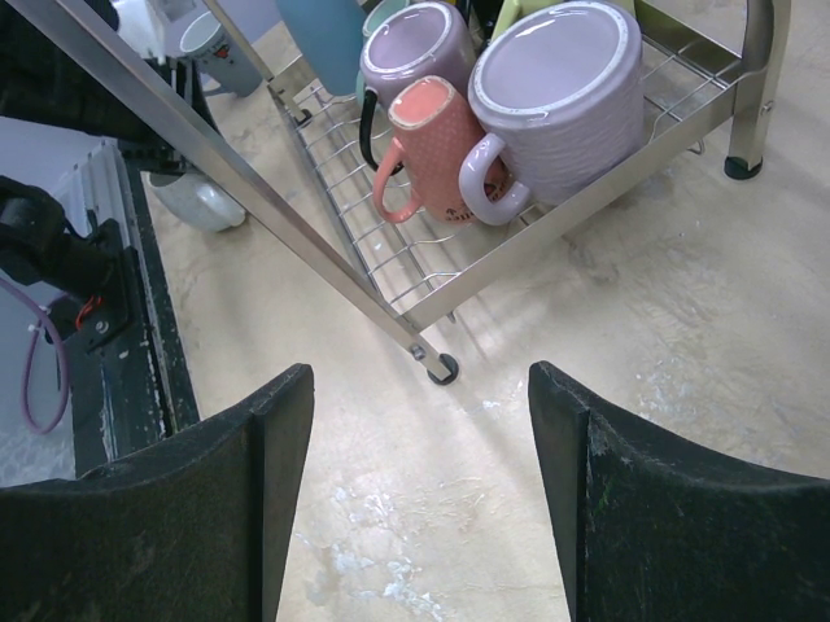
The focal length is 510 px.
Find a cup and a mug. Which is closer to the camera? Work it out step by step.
Cup: pixel (205, 44), depth ~ 60.6 cm
Mug: pixel (436, 128), depth ~ 31.8 cm
Depths: 31.8 < 60.6
Closer: mug
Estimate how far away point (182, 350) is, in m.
0.53
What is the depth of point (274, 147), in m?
0.61
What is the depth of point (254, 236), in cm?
55.6
